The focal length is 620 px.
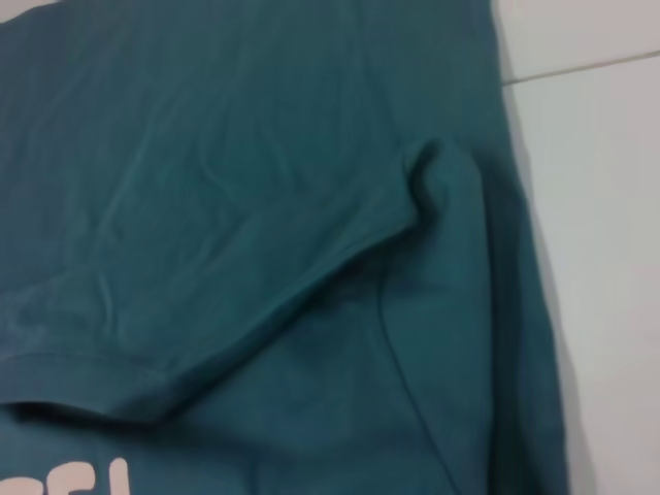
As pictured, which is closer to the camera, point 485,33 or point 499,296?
point 499,296

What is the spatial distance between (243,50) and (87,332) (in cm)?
20.1

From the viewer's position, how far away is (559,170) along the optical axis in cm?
28.5

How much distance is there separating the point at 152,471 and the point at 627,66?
290 millimetres

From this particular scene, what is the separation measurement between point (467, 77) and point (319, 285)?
13.5cm

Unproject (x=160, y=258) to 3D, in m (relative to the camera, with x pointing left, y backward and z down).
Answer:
(0.097, -0.346, 0.005)

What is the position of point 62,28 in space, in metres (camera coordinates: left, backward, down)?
(0.216, -0.498, -0.175)

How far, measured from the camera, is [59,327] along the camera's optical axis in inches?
13.69

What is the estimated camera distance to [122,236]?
0.365 metres

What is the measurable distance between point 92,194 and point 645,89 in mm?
313

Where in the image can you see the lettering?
[72, 485]

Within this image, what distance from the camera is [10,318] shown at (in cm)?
36.4

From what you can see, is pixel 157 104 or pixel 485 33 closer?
pixel 485 33

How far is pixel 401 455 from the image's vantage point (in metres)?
0.248

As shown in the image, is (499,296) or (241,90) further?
(241,90)

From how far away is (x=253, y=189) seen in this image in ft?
1.138

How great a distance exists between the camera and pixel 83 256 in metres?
0.368

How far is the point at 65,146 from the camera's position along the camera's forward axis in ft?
1.390

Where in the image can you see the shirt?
(259, 155)
